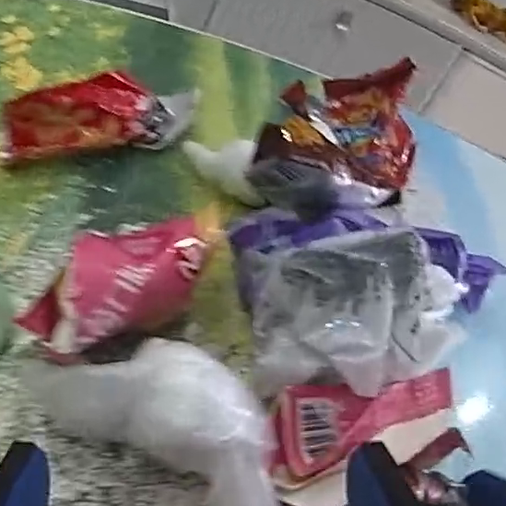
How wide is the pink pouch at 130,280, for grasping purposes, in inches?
1.3 inches, roughly.

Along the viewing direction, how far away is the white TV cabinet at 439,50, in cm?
Somewhere near 113.9 centimeters.

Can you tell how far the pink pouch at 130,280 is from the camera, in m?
0.169 meters, roughly.

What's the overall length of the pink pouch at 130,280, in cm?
Maybe 6.5 centimeters.

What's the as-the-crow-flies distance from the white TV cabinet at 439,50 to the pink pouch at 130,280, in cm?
It comes to 126.8 centimeters.

